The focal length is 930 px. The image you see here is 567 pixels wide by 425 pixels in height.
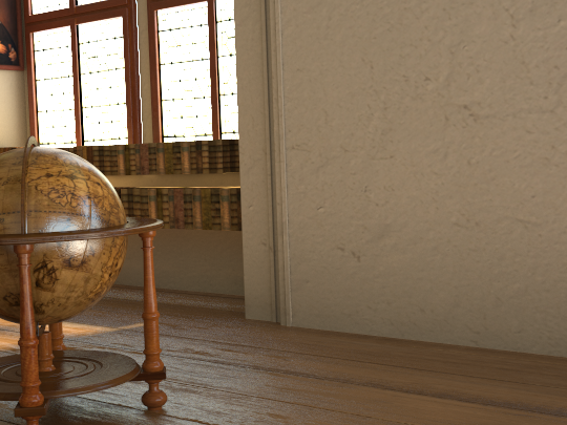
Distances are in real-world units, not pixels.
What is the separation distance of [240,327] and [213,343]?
58 cm

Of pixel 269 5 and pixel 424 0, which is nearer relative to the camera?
pixel 424 0

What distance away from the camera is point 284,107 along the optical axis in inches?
272

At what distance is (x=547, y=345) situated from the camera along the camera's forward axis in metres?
5.83

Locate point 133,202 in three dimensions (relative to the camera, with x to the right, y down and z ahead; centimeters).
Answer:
(-137, -10, 847)

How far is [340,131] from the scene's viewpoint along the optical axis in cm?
663

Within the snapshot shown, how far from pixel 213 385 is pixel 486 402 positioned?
1.51 m

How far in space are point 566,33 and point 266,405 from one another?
9.28 ft

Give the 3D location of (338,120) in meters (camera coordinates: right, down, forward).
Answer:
(0.39, -0.66, 6.64)

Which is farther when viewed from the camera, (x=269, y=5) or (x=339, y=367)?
(x=269, y=5)

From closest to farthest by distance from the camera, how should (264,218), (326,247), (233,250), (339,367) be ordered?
(339,367), (326,247), (264,218), (233,250)

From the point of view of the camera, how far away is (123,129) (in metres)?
9.38

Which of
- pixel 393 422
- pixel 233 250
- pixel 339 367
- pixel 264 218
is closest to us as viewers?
pixel 393 422

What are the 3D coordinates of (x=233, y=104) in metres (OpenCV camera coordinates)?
(-0.46, -0.99, 8.48)

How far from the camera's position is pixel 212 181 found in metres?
8.72

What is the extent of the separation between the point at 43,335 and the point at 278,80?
9.78ft

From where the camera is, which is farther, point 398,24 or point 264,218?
point 264,218

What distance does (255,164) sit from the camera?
7233 millimetres

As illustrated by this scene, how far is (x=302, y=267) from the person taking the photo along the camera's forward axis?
22.7ft

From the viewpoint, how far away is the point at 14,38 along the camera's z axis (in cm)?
1016

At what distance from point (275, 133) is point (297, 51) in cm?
63

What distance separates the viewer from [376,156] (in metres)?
6.47

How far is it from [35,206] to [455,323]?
3.08m
